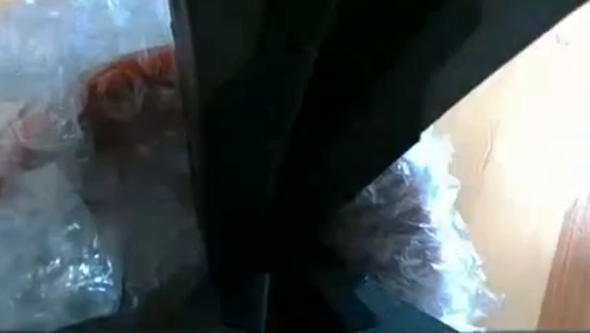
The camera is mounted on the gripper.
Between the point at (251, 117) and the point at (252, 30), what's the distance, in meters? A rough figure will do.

Roughly 0.01 m in a straight line.

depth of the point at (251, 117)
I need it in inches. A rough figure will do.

Somewhere near 2 in.

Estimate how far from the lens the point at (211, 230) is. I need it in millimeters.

That's 64 mm.

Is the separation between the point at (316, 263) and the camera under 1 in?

No.

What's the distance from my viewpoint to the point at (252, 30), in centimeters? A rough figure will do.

Maybe 4 cm.

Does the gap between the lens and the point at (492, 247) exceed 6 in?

Yes.

